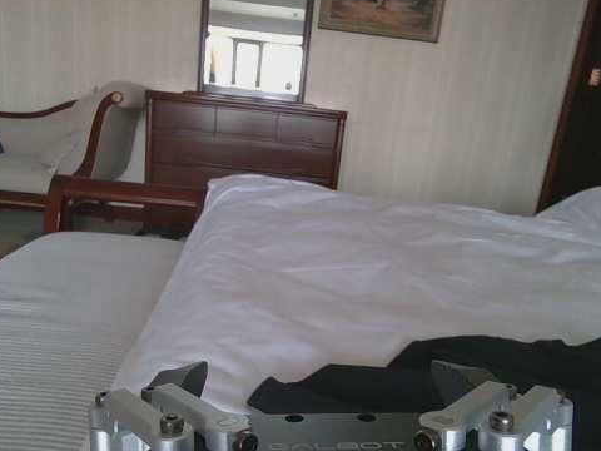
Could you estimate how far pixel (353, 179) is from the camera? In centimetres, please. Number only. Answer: 351.0
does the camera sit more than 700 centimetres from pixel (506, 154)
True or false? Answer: false
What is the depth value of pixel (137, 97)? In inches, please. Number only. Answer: 107.8
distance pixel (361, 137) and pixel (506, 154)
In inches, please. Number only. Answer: 41.5
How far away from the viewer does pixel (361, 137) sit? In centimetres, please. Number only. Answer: 345.3
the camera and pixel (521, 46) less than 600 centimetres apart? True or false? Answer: true
